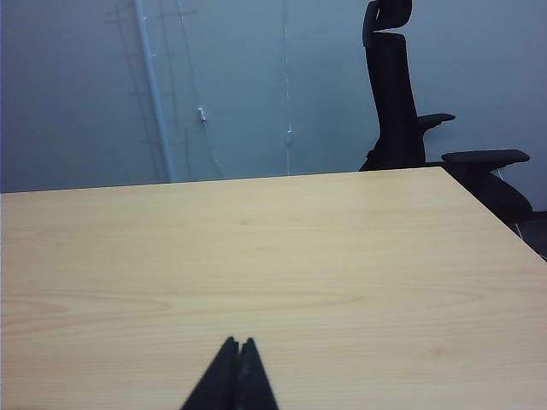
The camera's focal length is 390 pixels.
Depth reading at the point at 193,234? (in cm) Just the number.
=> 54.8
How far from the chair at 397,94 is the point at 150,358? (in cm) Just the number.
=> 113.7
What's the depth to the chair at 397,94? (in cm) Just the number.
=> 124.4
